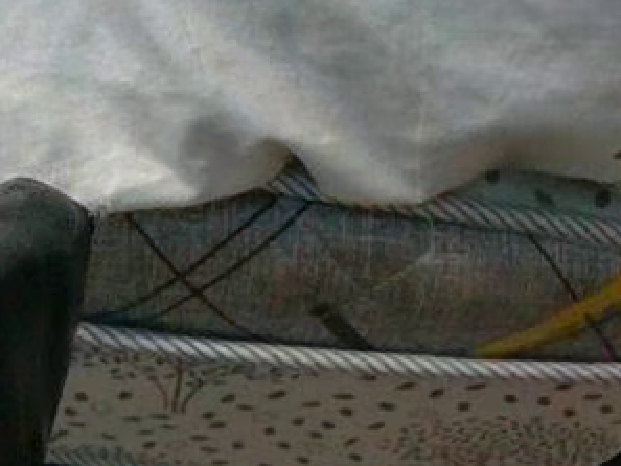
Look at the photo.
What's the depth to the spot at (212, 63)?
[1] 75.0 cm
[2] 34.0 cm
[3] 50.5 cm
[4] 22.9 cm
4
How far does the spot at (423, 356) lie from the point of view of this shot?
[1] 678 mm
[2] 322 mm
2
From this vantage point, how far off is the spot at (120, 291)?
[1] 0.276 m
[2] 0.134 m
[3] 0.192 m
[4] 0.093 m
1
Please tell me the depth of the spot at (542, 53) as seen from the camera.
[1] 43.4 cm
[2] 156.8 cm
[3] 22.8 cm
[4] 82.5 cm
3
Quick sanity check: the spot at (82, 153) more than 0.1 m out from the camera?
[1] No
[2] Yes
2
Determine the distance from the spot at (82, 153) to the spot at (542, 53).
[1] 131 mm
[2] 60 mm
1
